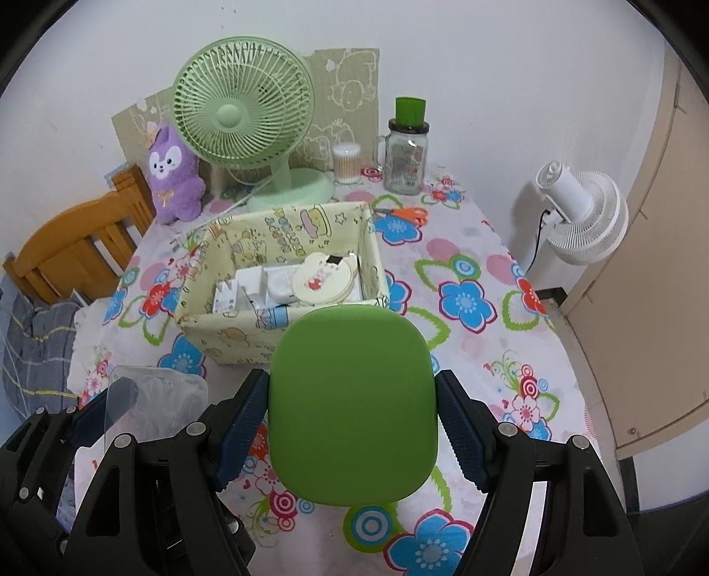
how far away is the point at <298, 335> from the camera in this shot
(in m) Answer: 0.122 metres
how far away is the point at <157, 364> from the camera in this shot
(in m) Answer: 0.291 metres
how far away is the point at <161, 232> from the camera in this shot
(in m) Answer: 0.470 metres
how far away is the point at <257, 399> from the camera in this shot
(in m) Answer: 0.099 metres
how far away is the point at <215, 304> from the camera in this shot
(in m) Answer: 0.269 metres
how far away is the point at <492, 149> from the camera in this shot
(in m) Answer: 0.551 metres
